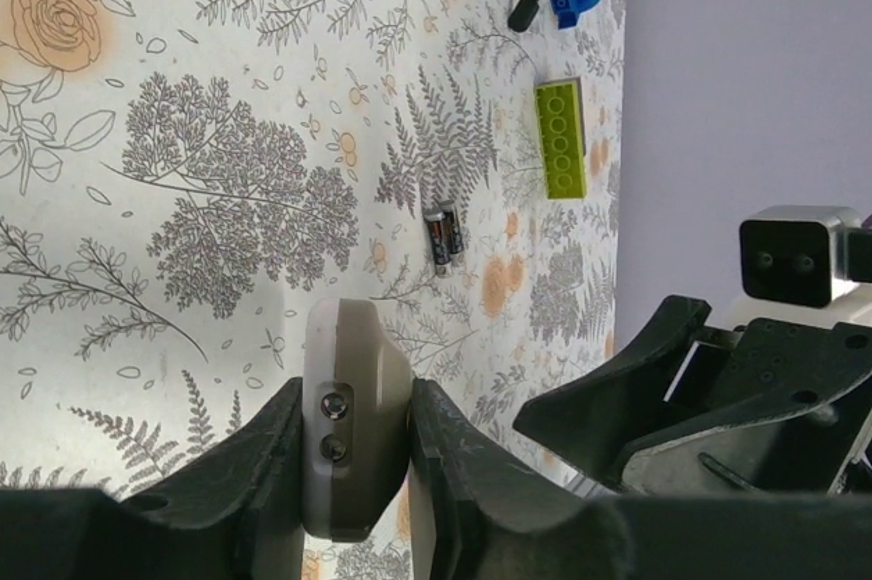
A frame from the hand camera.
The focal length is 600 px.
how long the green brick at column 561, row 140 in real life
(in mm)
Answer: ~99 millimeters
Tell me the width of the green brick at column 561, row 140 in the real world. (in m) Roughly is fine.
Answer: ~0.04 meters
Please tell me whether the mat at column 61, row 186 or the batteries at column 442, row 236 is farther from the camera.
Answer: the batteries
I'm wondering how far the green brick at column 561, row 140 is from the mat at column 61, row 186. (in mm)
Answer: ~417 millimeters
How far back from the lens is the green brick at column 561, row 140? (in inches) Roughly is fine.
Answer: ~20 inches
